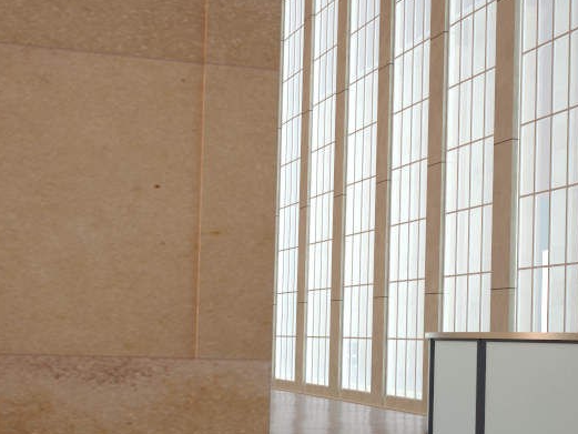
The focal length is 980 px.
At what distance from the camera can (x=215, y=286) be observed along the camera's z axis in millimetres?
6816

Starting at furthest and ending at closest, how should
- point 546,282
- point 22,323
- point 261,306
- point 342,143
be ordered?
point 342,143 → point 546,282 → point 261,306 → point 22,323

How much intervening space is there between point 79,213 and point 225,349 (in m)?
1.38

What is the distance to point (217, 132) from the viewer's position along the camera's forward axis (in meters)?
6.94

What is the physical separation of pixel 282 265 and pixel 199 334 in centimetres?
3180

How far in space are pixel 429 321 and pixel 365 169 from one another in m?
6.77

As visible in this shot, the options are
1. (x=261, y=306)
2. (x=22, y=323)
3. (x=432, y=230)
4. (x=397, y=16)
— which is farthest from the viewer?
(x=397, y=16)

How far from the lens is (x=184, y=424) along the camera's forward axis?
6631 millimetres

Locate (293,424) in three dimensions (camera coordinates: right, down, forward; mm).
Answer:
(91, 3902, 18308)

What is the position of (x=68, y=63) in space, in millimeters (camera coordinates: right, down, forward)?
(-1494, -1034, 6654)

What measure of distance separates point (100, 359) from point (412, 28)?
24351 millimetres

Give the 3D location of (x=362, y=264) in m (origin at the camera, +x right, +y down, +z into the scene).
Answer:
(2.31, 1.53, 31.50)

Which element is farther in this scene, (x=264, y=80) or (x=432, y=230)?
(x=432, y=230)

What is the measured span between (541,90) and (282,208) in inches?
669

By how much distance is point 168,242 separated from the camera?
22.2 feet

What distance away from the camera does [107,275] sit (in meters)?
6.59

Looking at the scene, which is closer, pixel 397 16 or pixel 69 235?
pixel 69 235

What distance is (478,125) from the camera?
2556 cm

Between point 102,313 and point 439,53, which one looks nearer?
point 102,313

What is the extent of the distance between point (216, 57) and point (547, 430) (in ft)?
21.4

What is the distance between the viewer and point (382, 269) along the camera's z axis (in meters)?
29.8

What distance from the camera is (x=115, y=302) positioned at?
6.59 metres

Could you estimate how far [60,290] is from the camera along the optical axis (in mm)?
6468
